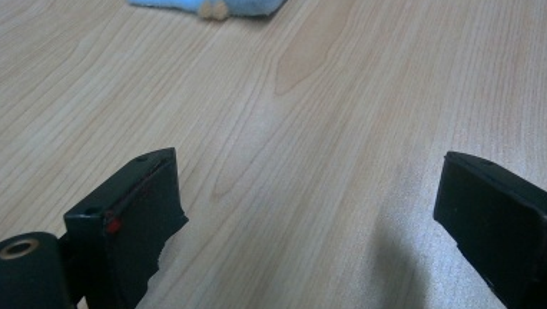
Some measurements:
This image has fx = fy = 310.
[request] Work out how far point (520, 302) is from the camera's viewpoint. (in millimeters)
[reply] 65
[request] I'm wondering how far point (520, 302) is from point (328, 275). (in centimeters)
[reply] 6
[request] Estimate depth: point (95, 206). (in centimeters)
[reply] 6
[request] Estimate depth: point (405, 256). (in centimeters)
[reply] 11
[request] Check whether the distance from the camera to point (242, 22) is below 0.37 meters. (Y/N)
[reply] Y
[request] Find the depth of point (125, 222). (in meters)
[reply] 0.07
